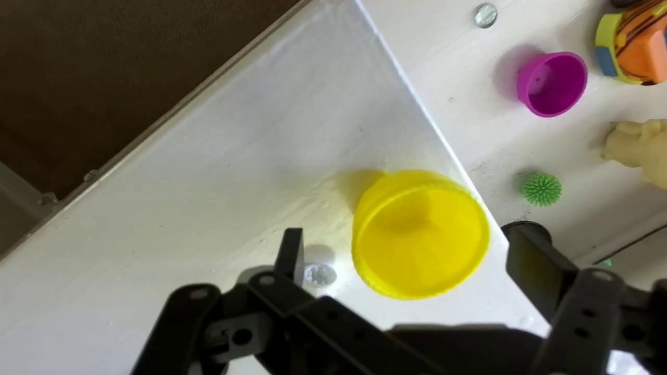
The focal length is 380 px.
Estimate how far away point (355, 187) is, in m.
0.184
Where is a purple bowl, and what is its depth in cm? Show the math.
Position in the image: (552, 81)
Edge pixels: (517, 84), (586, 84)
Size in pixels = 586 − 517 = 69 px
Actual size ≈ 6.4 cm
Distance from the camera = focal length × actual size / size in pixels = 380 × 6.4 / 69 = 35.2 cm
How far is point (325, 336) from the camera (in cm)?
8.4
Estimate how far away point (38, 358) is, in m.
0.217
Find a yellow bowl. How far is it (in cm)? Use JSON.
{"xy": [420, 228], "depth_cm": 16.9}
